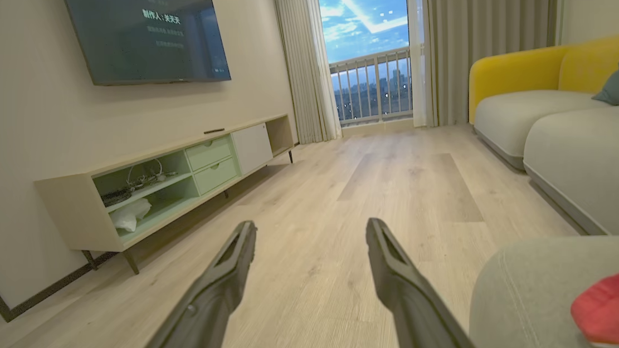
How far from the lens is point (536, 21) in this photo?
2.835m

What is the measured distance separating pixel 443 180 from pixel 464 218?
0.502 m

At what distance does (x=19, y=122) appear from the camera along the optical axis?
115.3 cm

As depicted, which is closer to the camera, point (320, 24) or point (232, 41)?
point (232, 41)

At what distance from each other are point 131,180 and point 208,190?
410 millimetres

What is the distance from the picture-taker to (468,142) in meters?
2.393

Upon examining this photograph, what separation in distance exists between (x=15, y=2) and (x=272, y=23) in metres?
2.727

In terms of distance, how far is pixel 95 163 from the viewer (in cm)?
143.7

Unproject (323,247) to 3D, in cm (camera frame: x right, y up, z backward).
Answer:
(6.3, -32.0, -119.1)

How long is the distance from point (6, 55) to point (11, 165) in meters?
0.469

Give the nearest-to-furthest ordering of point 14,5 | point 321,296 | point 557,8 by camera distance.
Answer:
1. point 321,296
2. point 14,5
3. point 557,8

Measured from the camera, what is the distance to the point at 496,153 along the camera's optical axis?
1.971m

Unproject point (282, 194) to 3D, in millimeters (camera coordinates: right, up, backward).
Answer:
(-189, -150, -1973)

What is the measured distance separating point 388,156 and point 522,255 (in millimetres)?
2078

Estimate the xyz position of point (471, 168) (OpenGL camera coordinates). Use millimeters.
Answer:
(1033, 30, -1768)

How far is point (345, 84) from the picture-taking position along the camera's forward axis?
3.837m

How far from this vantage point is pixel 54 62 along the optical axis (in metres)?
1.292

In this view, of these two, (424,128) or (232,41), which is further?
(424,128)

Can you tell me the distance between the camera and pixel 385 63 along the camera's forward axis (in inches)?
141.65

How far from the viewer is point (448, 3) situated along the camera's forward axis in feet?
9.937

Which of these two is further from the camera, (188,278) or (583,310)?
(188,278)

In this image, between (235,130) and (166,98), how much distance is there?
0.507 meters

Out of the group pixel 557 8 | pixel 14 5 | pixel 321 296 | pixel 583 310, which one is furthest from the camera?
pixel 557 8
